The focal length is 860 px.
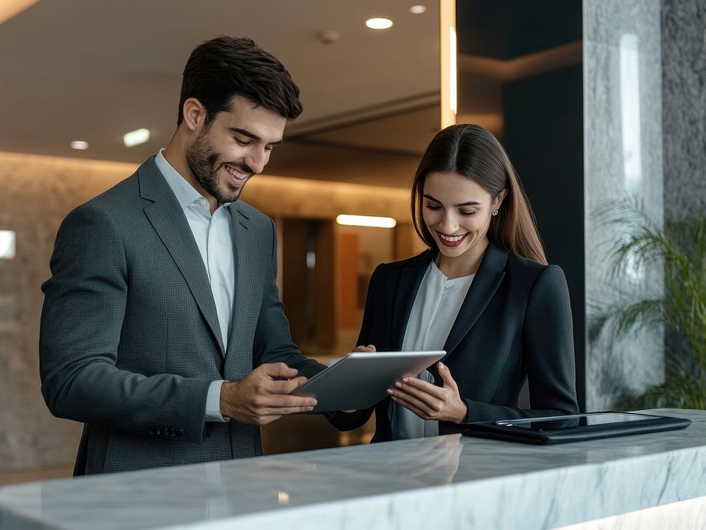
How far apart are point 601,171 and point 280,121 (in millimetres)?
1947

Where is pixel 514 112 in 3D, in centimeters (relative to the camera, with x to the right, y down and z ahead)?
(73, -69, 392)

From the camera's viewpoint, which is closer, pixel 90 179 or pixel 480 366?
pixel 480 366

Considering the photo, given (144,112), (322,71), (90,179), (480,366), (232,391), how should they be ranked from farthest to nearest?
(90,179)
(144,112)
(322,71)
(480,366)
(232,391)

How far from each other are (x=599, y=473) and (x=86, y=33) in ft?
14.9

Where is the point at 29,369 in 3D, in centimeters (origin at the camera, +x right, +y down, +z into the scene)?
(-348, 112, 924)

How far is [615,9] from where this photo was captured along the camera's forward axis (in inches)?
149

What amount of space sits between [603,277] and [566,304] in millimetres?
1540

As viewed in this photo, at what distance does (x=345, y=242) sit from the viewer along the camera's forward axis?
11.1 meters

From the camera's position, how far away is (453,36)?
14.1ft

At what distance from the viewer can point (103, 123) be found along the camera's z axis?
7.47 m

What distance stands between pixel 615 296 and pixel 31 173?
7319mm

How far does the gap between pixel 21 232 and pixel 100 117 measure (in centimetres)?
259

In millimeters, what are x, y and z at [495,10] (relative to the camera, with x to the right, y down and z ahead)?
(662, -1178, 4016)

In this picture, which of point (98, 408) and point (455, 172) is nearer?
point (98, 408)

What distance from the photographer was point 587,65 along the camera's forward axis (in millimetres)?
3655

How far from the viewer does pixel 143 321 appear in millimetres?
1887

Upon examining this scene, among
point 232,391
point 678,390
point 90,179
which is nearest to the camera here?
point 232,391

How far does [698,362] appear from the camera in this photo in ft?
11.9

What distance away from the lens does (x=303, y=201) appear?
35.4 feet

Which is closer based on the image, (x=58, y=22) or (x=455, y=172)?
(x=455, y=172)

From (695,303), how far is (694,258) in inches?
11.3

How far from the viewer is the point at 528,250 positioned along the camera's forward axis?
2445 mm
